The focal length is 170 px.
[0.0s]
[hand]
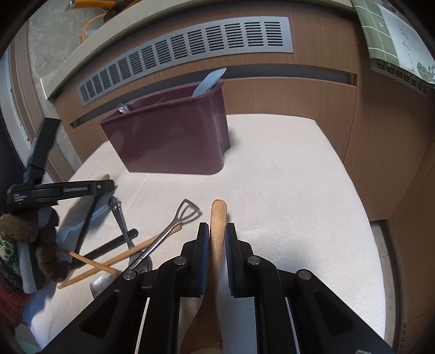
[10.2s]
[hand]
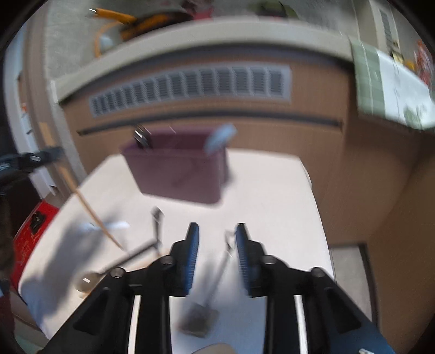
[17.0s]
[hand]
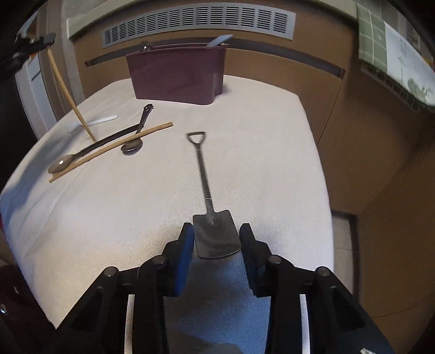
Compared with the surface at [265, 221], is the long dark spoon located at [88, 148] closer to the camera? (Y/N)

N

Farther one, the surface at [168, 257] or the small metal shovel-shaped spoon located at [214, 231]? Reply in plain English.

I'd go with the small metal shovel-shaped spoon located at [214, 231].

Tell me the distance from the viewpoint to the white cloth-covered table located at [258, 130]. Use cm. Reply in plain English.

Somewhere near 21.7 centimeters.

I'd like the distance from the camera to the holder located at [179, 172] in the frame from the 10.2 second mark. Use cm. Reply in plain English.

About 25.0 centimeters.

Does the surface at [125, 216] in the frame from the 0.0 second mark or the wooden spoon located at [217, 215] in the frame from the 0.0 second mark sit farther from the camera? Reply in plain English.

Farther: the surface at [125, 216] in the frame from the 0.0 second mark

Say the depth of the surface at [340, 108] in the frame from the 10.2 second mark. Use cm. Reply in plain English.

Approximately 28.5 centimeters.

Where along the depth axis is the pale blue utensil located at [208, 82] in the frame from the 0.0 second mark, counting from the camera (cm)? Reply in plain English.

About 15.7 centimeters.

